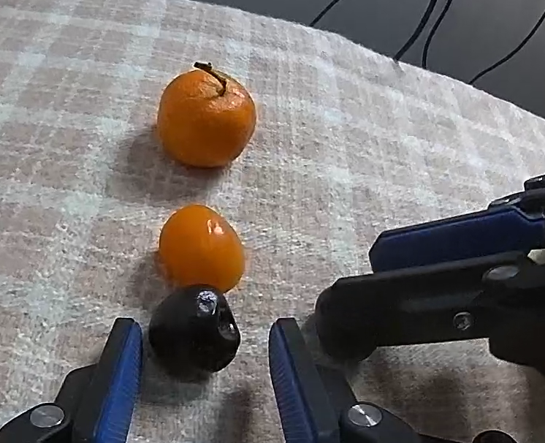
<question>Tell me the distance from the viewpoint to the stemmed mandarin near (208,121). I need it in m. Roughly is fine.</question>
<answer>0.15 m</answer>
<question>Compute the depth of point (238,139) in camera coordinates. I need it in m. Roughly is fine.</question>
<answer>0.16 m</answer>
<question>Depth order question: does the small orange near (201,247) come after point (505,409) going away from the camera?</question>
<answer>no</answer>
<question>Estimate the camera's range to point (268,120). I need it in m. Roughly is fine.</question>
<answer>0.20 m</answer>
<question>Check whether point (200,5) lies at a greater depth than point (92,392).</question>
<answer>yes</answer>
